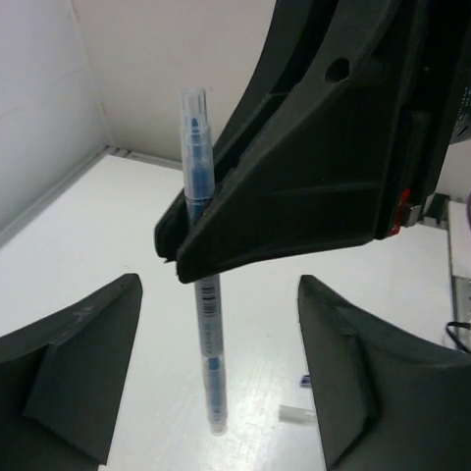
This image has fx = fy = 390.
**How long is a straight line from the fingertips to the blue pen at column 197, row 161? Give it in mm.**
51 mm in a straight line.

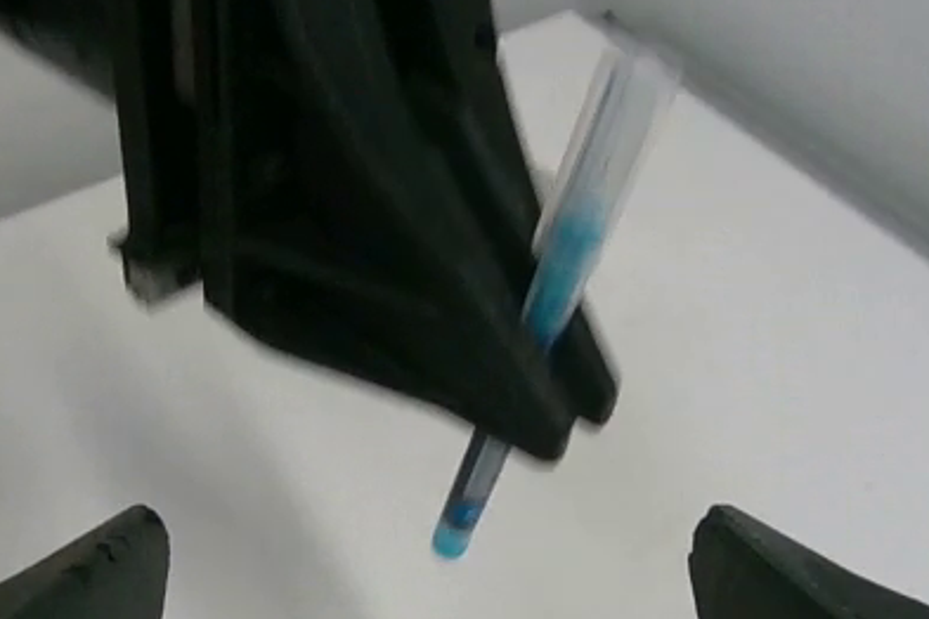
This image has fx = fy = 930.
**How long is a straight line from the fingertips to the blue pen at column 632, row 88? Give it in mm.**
77 mm in a straight line.

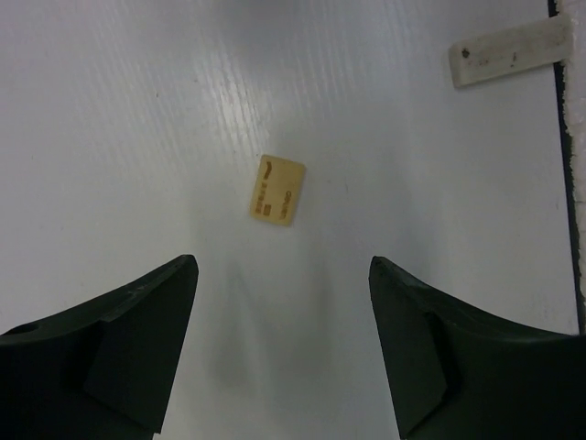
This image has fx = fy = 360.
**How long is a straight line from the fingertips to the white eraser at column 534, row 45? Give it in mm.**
158 mm in a straight line.

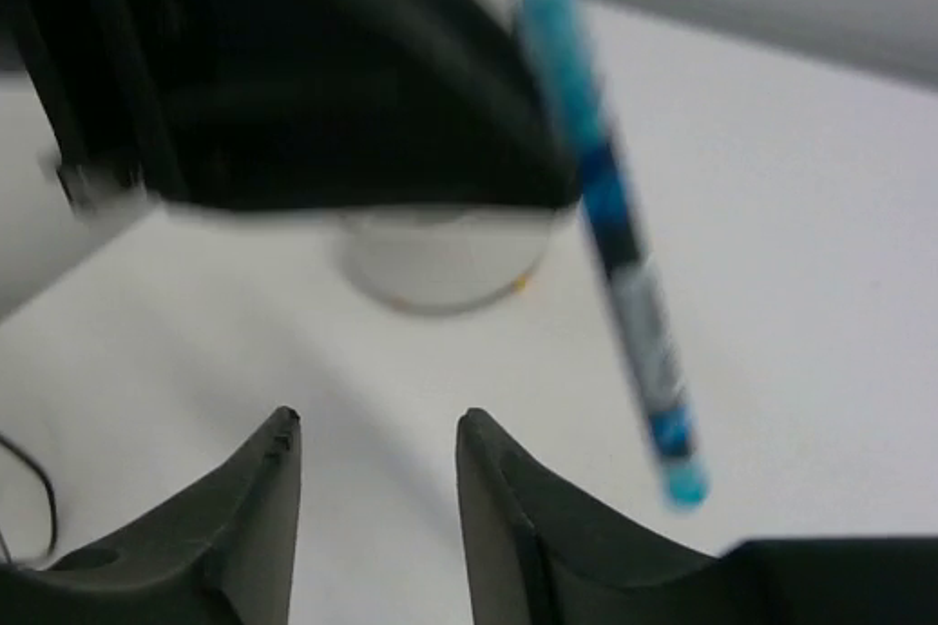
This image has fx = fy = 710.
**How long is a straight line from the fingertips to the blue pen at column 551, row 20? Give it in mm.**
83 mm in a straight line.

